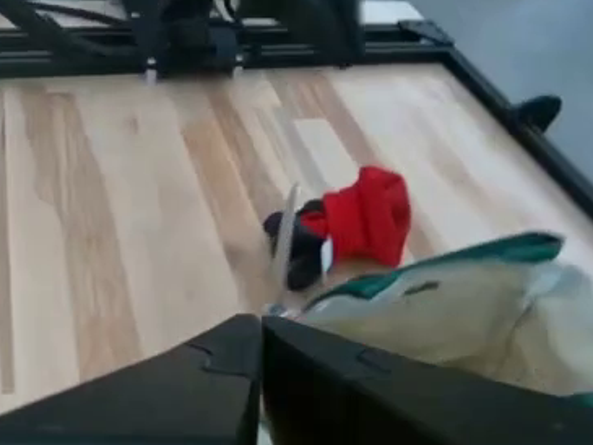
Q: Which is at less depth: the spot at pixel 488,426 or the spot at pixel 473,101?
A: spot at pixel 488,426
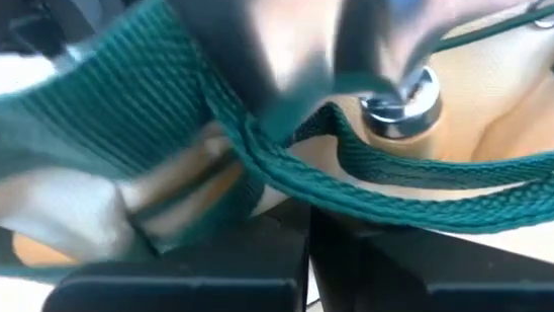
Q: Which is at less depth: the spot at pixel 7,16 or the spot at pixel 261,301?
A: spot at pixel 261,301
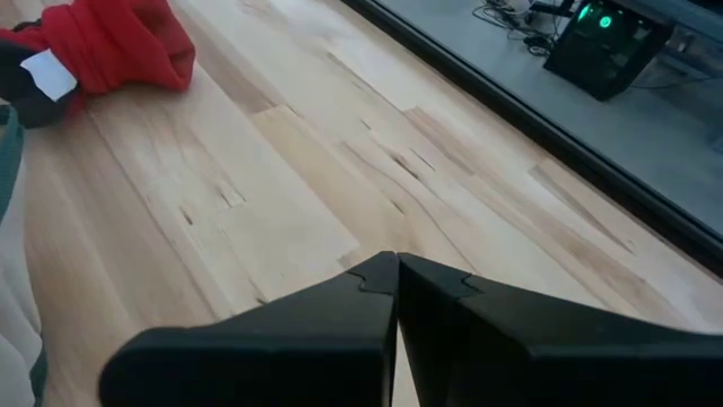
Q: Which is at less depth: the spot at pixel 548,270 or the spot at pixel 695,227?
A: spot at pixel 548,270
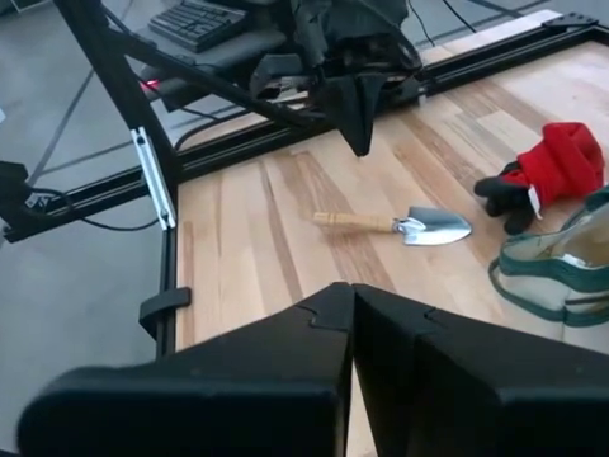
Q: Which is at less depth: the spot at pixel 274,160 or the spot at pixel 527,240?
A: spot at pixel 527,240
